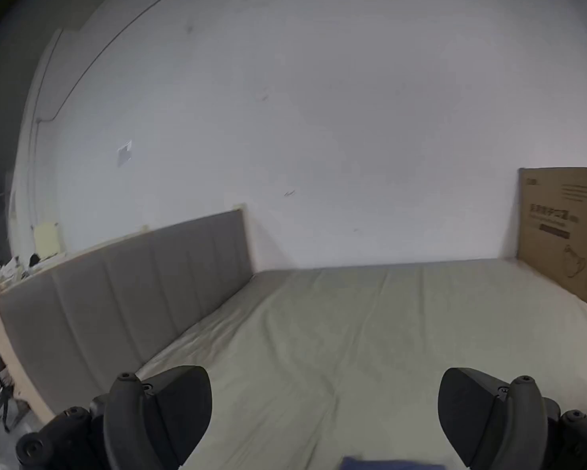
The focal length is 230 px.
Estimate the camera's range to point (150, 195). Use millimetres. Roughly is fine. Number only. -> 1456
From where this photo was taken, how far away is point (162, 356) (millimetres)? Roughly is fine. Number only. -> 557
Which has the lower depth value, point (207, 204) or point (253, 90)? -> point (253, 90)
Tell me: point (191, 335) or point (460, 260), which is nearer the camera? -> point (191, 335)
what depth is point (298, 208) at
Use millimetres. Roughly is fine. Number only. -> 1164
